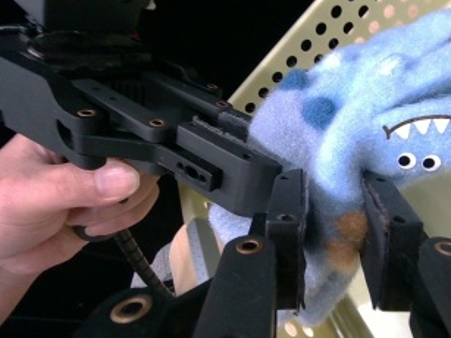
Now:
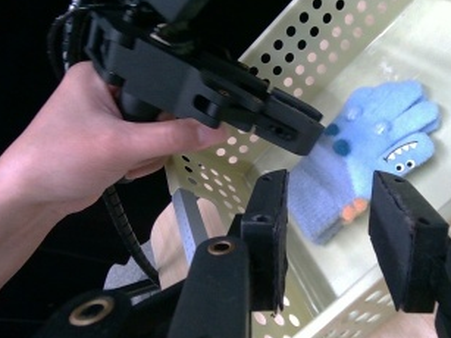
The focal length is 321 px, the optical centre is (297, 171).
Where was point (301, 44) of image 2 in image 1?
[320, 58]
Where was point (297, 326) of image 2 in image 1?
out of view
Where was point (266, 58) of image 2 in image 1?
[278, 76]
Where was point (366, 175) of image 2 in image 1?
hidden
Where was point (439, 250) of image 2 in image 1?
on the gripper
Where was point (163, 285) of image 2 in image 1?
hidden
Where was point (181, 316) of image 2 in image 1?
on the gripper
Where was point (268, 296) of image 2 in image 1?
on the gripper
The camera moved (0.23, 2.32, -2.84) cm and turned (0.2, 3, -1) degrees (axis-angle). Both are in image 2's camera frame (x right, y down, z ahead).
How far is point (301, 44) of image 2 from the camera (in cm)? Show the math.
Match in image 1: (320, 58)
Lens distortion: small
Corrected for the turn = (320, 58) rotated by (-0.2, -3, 1) degrees = (305, 60)
Shift in y = 60 - 44 = 16 px
Pixels from centre = 60 - 171 = -111 px
Depth = (focal length · move down - pixels from centre · move ahead) / shift = (321 · 2.32 - (-111) · (-2.84)) / 16 = (744.72 - 315.24) / 16 = 429.48 / 16 = 26.8 cm
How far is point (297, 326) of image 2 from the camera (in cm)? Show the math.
Match in image 1: out of view, so can't triangulate
Depth by eye ≈ 20.1 cm
